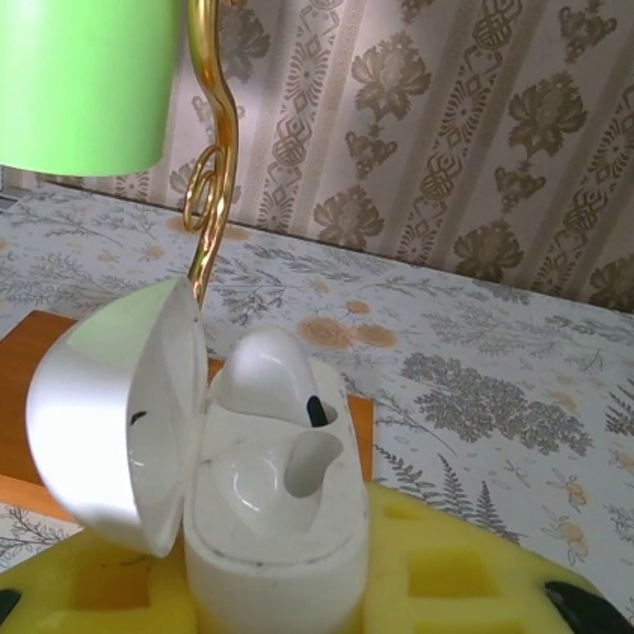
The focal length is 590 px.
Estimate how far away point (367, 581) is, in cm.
6.1
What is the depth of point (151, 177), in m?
0.569
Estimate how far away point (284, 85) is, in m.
0.517
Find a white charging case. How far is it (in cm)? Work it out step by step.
Pixel: (150, 453)
Edges: (86, 319), (358, 608)
Size in the image = sqrt((358 - 86)**2 + (608 - 319)**2) = 397 px
Physical size ~ 4.4 cm
Depth = focal length * physical size / size in the image = 590 * 4.4 / 397 = 6.5 cm
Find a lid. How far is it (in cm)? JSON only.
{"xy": [116, 394], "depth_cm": 5.8}
